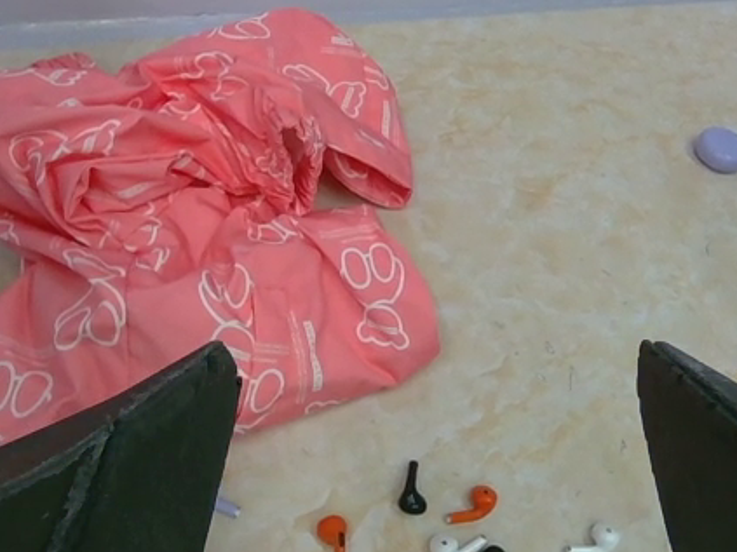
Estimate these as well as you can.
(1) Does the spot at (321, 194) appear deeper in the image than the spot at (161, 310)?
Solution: yes
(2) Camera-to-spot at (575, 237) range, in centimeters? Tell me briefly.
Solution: 53.1cm from the camera.
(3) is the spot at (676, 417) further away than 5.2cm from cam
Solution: yes
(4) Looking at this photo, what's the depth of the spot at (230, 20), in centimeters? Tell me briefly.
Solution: It's 64.5cm away.
